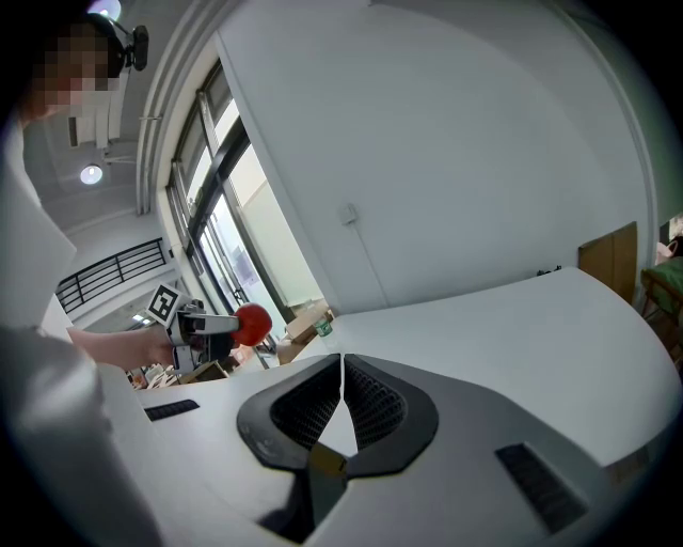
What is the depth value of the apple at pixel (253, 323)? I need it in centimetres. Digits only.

24.6

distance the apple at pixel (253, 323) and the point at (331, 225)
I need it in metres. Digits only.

0.665

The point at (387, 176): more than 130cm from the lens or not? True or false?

False.

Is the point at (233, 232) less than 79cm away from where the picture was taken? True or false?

False.

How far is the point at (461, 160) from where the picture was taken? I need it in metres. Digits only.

0.468

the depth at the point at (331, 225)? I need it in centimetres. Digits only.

81.4

